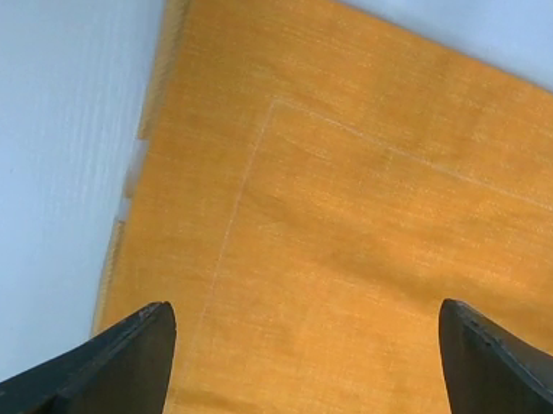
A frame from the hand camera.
**Question:** Let me know whether the spot at x=339, y=274 is farther from the camera than 10 cm.
1. Yes
2. No
**Answer:** 1. Yes

**Question:** I'm checking: the spot at x=2, y=306 further than 65 cm from the camera?
1. Yes
2. No
**Answer:** 2. No

**Question:** Along the viewing direction, how far away is the spot at x=10, y=316?
1. 73 cm
2. 46 cm
3. 18 cm
4. 29 cm
**Answer:** 4. 29 cm

**Question:** What's the front-to-back distance from the spot at x=485, y=390 to the spot at x=430, y=113, relative to the camera?
1. 15 cm
2. 31 cm
3. 62 cm
**Answer:** 1. 15 cm

